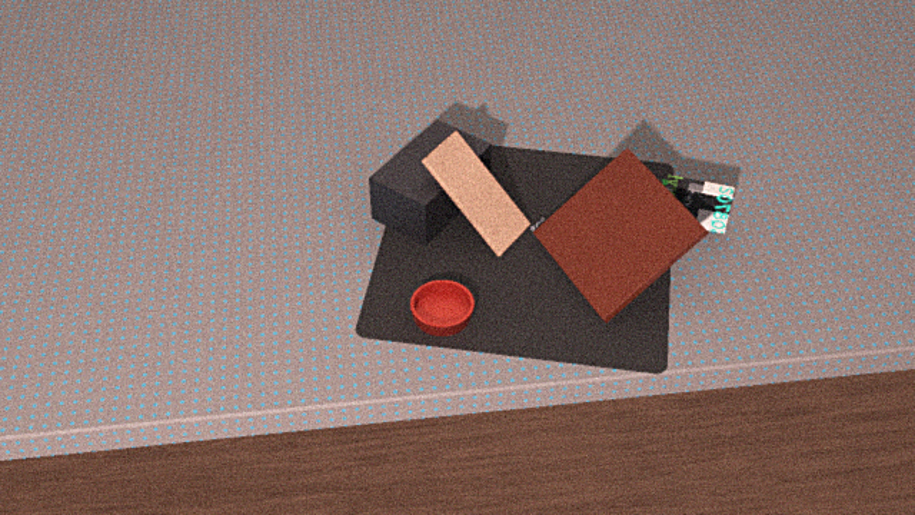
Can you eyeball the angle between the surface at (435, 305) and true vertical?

90 deg.

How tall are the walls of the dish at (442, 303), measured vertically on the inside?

1.1 cm.

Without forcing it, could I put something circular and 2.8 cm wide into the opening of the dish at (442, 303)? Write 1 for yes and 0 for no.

1

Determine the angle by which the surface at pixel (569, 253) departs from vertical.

55 deg.

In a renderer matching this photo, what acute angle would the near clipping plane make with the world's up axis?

45 deg.

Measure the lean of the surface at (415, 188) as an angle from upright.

90 deg.

